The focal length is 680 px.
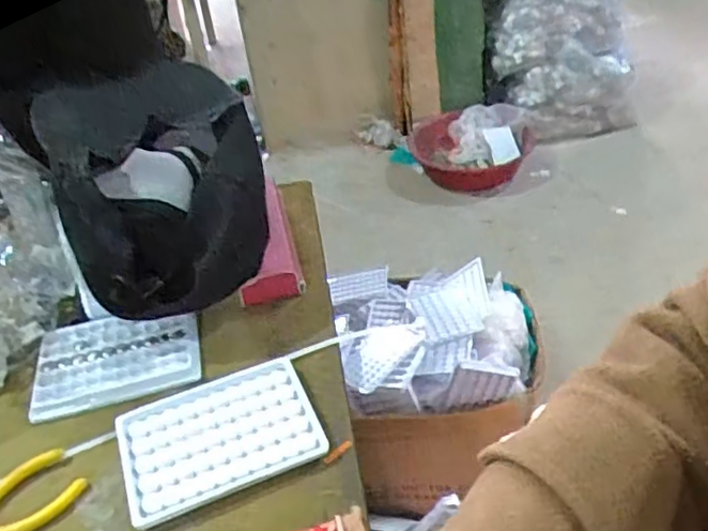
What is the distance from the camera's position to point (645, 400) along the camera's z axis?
31.1cm

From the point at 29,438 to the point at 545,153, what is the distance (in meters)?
1.712

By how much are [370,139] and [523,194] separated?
55.5 cm

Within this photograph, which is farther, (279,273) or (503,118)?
(503,118)

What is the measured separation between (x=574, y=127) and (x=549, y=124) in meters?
0.075

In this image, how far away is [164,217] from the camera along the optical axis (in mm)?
524

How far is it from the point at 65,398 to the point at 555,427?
0.373 m

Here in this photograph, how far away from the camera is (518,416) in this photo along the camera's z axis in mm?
1002

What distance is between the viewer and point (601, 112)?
201.3 cm

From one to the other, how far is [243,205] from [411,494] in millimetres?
726

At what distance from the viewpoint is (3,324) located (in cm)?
54.1

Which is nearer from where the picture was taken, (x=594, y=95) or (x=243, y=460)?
(x=243, y=460)

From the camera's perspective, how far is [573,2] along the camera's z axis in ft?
6.157

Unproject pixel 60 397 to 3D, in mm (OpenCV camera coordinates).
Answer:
(-219, 98, 509)

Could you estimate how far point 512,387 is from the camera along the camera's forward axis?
3.189ft

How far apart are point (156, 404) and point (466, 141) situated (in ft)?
5.411

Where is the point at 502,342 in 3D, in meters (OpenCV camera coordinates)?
(0.224, 0.115, 1.032)

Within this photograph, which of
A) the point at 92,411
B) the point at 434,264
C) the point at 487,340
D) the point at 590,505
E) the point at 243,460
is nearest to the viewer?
the point at 590,505

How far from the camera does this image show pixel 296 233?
0.626 m

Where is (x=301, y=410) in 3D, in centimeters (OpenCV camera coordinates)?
(-3.7, 10.1, 47.6)

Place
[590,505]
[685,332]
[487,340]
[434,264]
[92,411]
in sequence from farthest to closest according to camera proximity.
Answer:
1. [434,264]
2. [487,340]
3. [92,411]
4. [685,332]
5. [590,505]

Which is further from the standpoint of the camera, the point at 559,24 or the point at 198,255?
the point at 559,24

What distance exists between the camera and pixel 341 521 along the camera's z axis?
0.389 meters
